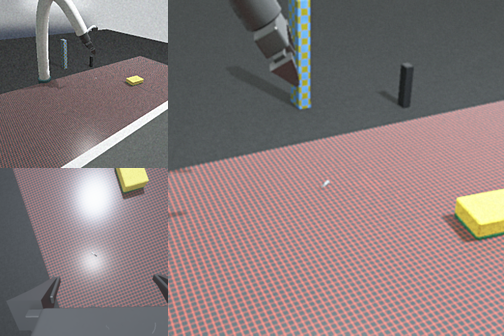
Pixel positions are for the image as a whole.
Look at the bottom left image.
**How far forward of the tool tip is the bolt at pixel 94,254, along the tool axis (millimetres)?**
Approximately 196 mm

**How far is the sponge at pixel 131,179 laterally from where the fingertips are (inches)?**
4.3 in to the right

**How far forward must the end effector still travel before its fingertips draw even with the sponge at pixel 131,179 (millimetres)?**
Approximately 273 mm

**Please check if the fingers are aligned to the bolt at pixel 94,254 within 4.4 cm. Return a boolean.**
False

